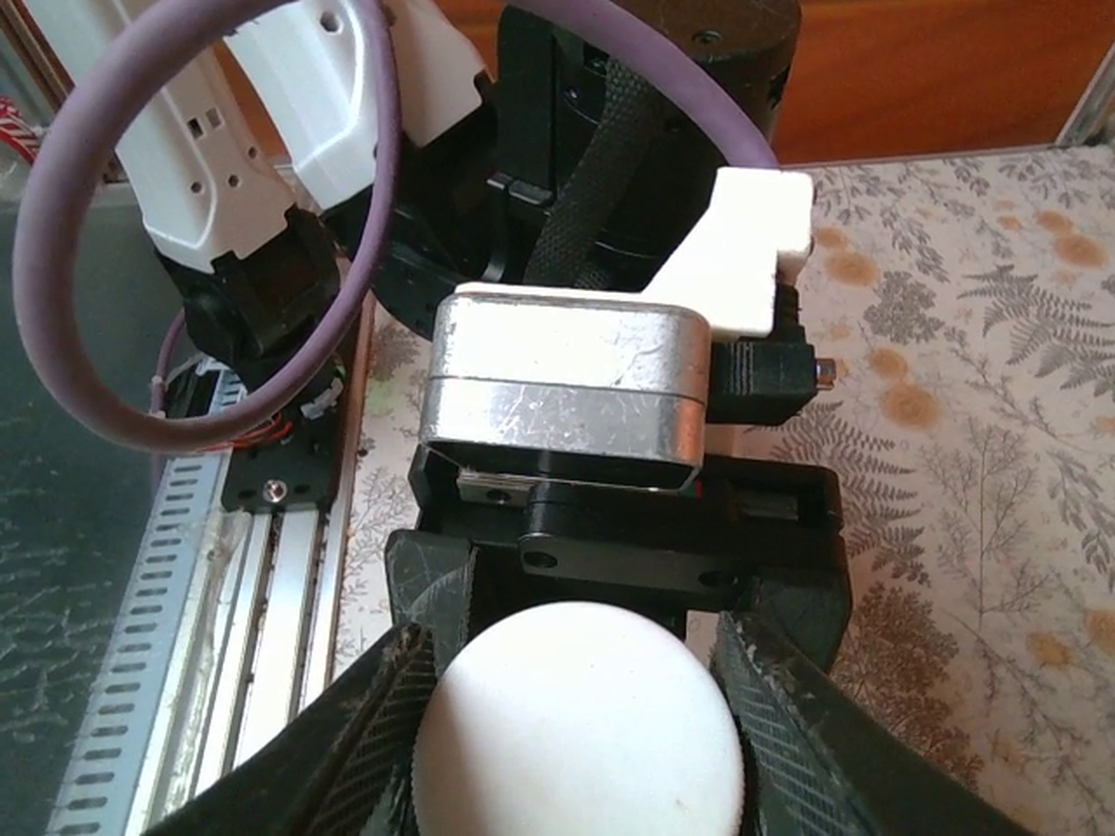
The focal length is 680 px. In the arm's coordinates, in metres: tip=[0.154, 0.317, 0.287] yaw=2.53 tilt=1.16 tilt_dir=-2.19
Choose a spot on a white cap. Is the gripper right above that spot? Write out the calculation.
White cap: at (586, 725)
Spot straight below the gripper: (574, 651)
Error right in the image ~ 0.001 m
Error up in the image ~ -0.012 m
Image right, in the arm's axes = (cos(yaw), sin(yaw)) = (cos(2.53), sin(2.53)) = (-0.819, 0.574)
Image up, in the arm's axes = (-sin(yaw), cos(yaw)) = (-0.574, -0.819)
Move = error right * image right + error up * image up = 0.001 * (-0.819, 0.574) + (-0.012) * (-0.574, -0.819) = (0.006, 0.010) m
New position = tip + move = (0.154, 0.317) + (0.006, 0.010) = (0.160, 0.327) m
Length of the move = sqrt(0.006**2 + 0.010**2) = 0.012 m
Lined up (within 0.02 m)? 0.012 < 0.02, so yes
